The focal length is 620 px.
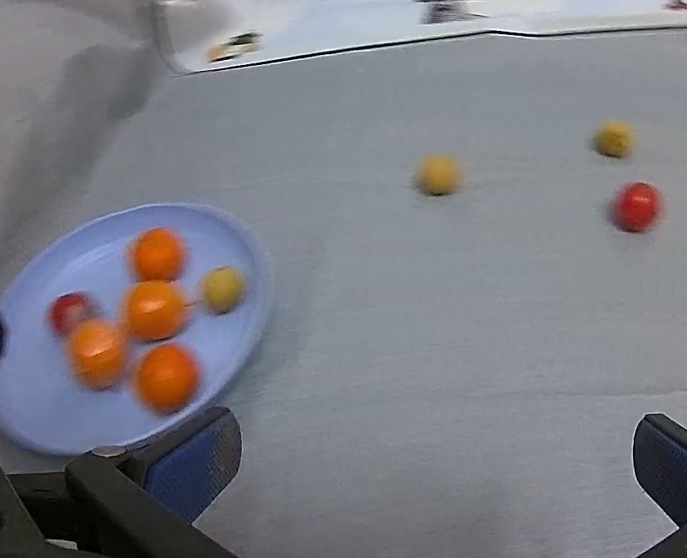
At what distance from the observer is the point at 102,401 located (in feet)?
1.134

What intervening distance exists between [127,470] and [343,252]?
319mm

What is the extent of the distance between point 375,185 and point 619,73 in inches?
9.83

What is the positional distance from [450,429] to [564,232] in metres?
0.161

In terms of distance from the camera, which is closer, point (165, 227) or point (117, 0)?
point (165, 227)

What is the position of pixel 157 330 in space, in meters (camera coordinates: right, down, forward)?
(-0.111, 0.030, 0.360)

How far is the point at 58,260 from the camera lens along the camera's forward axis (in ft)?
1.375

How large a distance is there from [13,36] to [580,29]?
20.68 inches

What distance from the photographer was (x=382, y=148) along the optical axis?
1.580 feet

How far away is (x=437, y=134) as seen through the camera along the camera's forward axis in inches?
19.02

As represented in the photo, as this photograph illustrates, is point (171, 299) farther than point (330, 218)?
No

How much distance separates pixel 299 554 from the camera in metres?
0.275

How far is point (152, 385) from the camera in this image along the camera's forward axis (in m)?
0.320

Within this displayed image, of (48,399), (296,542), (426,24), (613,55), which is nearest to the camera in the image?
(296,542)

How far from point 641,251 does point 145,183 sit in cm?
38.7

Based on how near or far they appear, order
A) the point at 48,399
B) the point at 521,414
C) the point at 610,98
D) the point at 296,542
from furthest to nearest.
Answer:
the point at 610,98 > the point at 48,399 > the point at 521,414 > the point at 296,542

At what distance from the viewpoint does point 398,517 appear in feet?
0.915

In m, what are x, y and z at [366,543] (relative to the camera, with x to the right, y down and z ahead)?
(0.008, 0.123, 0.273)

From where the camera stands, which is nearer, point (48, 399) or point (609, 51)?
point (48, 399)

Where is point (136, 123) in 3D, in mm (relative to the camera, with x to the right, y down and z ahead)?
(-204, -148, 570)

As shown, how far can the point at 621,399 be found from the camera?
294mm

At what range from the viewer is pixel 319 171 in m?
0.477

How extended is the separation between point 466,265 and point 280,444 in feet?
0.521
